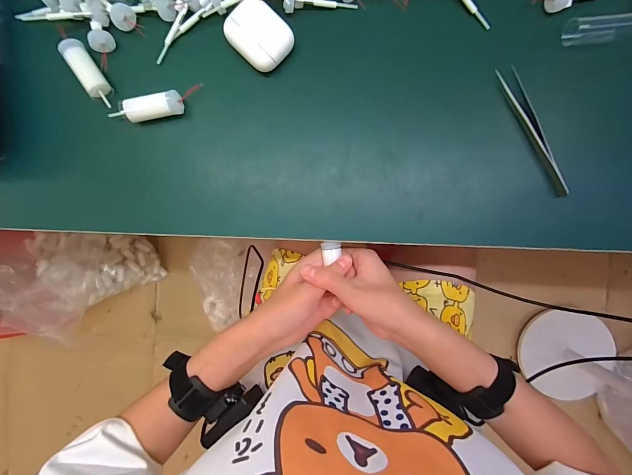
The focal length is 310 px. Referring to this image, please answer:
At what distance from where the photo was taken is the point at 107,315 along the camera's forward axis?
1088mm

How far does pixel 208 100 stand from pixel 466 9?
10.06 inches

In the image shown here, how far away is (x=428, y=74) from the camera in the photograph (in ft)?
0.939

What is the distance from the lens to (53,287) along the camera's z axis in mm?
871

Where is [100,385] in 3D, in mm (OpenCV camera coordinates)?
(-769, 525, 1125)

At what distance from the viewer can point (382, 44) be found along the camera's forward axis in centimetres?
28.5

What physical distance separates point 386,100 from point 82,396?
1408mm

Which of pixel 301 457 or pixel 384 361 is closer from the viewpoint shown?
pixel 301 457

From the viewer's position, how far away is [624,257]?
979 mm

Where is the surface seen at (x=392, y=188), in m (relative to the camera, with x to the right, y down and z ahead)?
(0.075, -0.048, 0.295)

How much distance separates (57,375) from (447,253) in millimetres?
1348

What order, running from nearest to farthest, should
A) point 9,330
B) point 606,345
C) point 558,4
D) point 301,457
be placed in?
point 301,457 < point 558,4 < point 9,330 < point 606,345

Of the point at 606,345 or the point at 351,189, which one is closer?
the point at 351,189

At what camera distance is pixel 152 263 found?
1.030m

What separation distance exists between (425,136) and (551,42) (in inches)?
5.57

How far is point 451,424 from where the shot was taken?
0.830ft

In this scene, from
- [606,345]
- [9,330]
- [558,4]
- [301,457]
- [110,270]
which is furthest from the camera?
[606,345]

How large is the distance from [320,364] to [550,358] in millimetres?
1143

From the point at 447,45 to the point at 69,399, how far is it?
1.506m

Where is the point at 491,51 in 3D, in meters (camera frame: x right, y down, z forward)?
(0.162, -0.172, 0.276)

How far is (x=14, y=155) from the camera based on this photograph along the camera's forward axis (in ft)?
1.028

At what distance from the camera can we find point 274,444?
0.198 metres

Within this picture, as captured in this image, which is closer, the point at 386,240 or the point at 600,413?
the point at 386,240
